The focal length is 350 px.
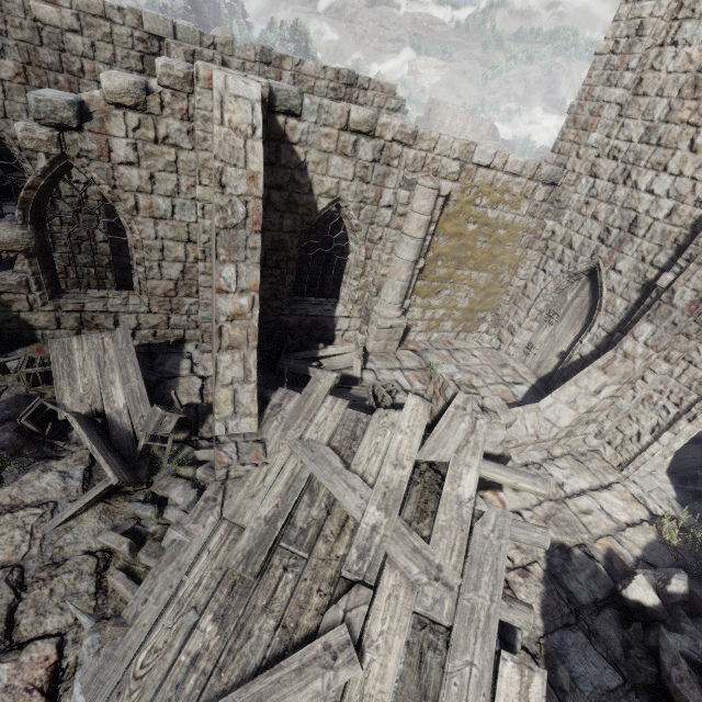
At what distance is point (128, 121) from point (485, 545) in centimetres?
916

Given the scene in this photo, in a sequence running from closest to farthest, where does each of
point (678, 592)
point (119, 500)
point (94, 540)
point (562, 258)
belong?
point (94, 540)
point (119, 500)
point (678, 592)
point (562, 258)

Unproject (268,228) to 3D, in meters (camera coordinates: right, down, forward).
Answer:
(-1.98, -2.92, 8.39)

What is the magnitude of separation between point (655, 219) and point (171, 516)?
1208cm

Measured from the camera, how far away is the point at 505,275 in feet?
39.1

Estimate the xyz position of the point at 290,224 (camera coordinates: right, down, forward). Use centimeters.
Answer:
(-147, -307, 849)

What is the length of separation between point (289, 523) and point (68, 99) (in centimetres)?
792

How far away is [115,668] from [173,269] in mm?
7130

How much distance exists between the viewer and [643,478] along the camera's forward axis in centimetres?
908

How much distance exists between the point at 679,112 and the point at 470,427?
355 inches

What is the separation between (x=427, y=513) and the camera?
5176mm

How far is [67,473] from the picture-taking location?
599 centimetres

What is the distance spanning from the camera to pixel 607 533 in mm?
7551

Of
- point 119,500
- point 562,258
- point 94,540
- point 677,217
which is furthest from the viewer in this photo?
point 562,258

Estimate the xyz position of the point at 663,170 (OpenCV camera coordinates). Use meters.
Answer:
(7.46, -4.31, 8.39)

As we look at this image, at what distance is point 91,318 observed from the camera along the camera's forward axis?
8.30m

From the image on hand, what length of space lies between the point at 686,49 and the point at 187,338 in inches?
540

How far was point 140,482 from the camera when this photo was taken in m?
6.12

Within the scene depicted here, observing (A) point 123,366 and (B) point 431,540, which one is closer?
(B) point 431,540

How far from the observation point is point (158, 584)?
4.76 metres

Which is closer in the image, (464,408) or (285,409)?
(464,408)

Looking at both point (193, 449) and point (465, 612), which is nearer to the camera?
point (465, 612)

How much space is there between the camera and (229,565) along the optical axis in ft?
15.5
